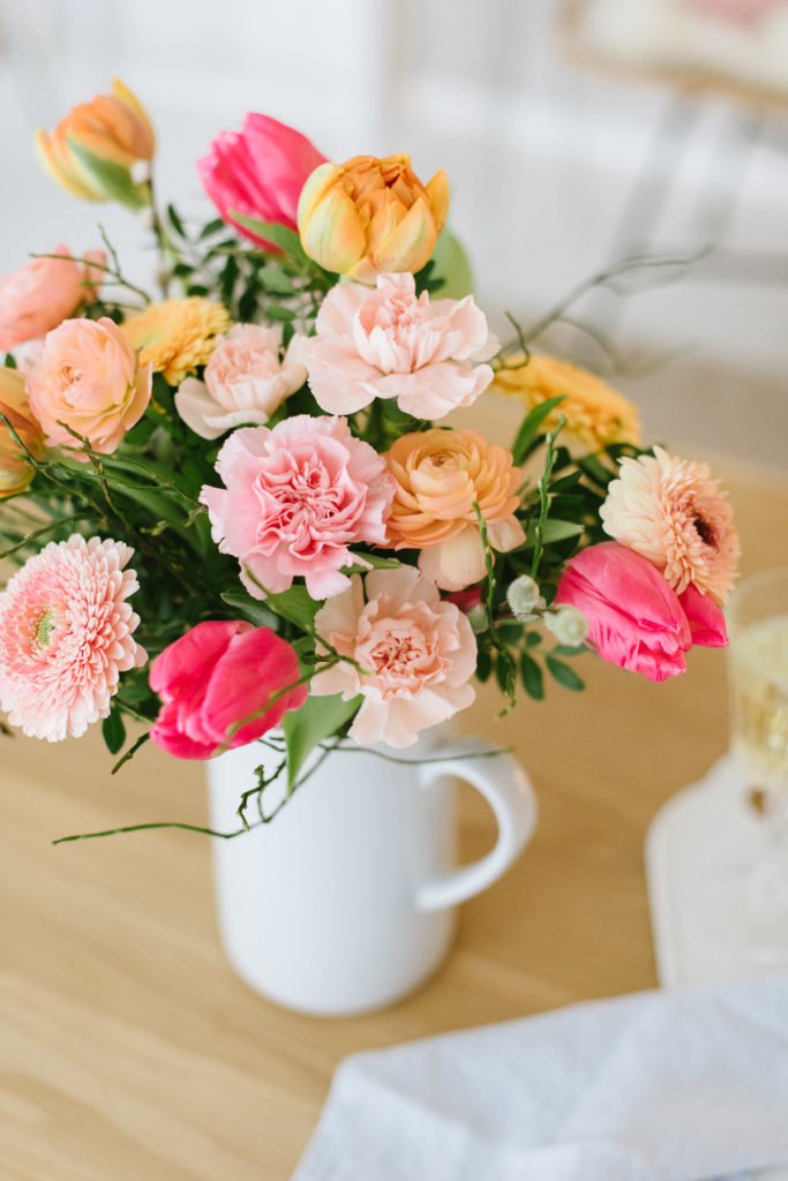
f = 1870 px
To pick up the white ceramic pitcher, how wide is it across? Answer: 135mm
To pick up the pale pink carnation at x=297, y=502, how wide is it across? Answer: 65mm
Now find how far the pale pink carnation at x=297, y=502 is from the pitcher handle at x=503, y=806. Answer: 245mm
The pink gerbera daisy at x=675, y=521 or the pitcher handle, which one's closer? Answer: The pink gerbera daisy
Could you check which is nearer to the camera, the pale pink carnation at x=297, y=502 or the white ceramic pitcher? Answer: The pale pink carnation
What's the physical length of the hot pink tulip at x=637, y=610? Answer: 63mm
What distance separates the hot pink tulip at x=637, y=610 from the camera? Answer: 680mm
